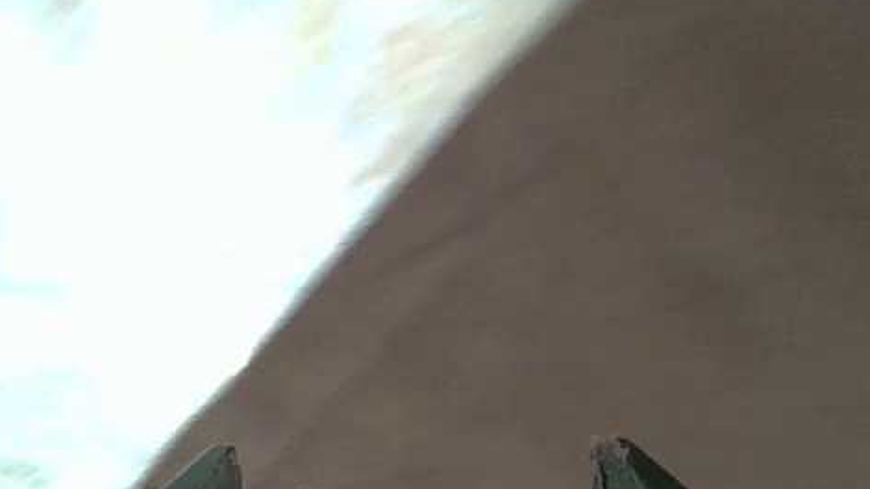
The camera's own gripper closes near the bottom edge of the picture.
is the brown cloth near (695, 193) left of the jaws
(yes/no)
no

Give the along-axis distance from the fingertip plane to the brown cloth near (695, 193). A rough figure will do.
10 cm

